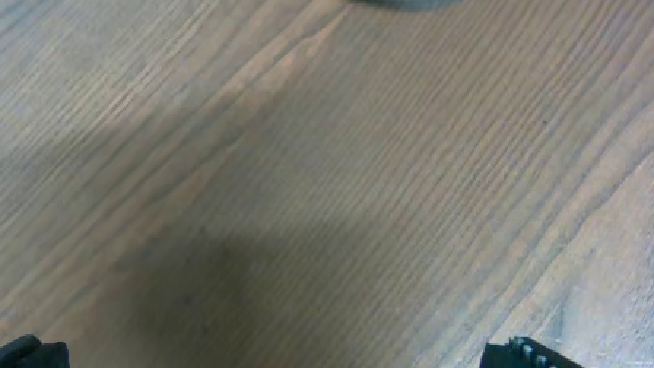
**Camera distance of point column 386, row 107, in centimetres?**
27.1 centimetres.

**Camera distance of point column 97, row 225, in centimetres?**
26.4 centimetres.

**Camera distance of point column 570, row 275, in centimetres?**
23.0 centimetres.

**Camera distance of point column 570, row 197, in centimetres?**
24.3 centimetres.

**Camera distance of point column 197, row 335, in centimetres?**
23.6 centimetres.

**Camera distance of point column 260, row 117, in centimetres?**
27.8 centimetres.

